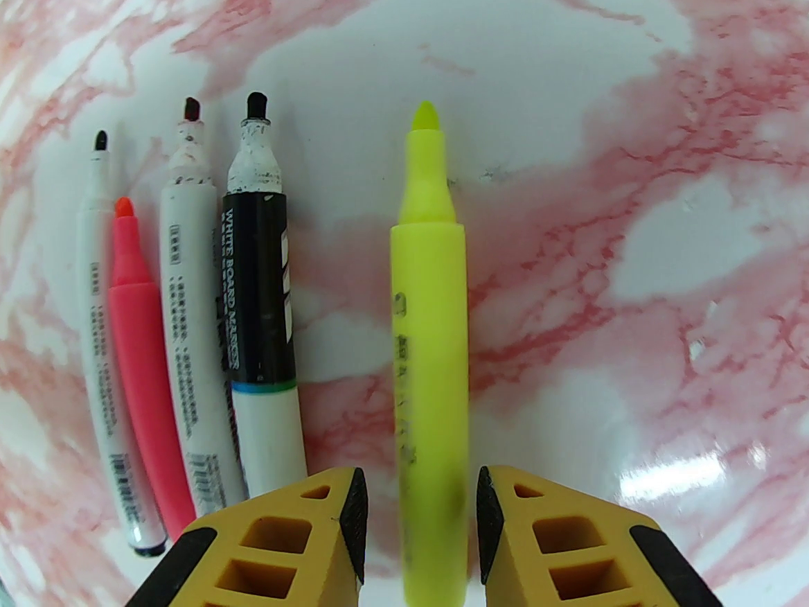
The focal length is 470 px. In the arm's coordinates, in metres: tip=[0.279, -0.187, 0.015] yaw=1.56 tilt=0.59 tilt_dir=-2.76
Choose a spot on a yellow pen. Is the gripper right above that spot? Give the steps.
Yellow pen: at (427, 241)
Going straight down, the gripper lands at: (394, 470)
Error right in the image ≈ 0.007 m
Error up in the image ≈ 0.048 m
Image right, in the arm's axes = (cos(yaw), sin(yaw)) = (cos(1.56), sin(1.56)) = (0.011, 1.000)
Image up, in the arm's axes = (-sin(yaw), cos(yaw)) = (-1.000, 0.011)
Move = error right · image right + error up · image up = 0.007 · (0.011, 1.000) + 0.048 · (-1.000, 0.011) = (-0.048, 0.008) m
Target = tip + move = (0.279, -0.187) + (-0.048, 0.008) = (0.231, -0.179) m
Distance to move = √((-0.048)² + 0.008²) = 0.049 m
Lined up (within 0.02 m)? 0.049 ≥ 0.02, so no
